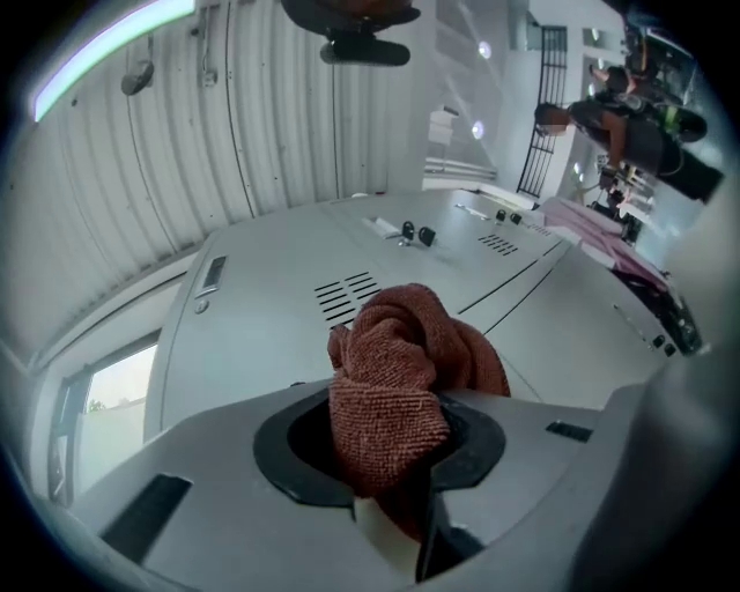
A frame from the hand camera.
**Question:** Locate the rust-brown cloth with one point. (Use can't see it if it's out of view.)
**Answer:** 390,383

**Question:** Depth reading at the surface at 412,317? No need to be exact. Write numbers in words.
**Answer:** Eighty-seven millimetres

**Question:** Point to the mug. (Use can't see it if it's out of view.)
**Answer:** can't see it

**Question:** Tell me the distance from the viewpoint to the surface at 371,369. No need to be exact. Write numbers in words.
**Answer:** Seventy-one millimetres

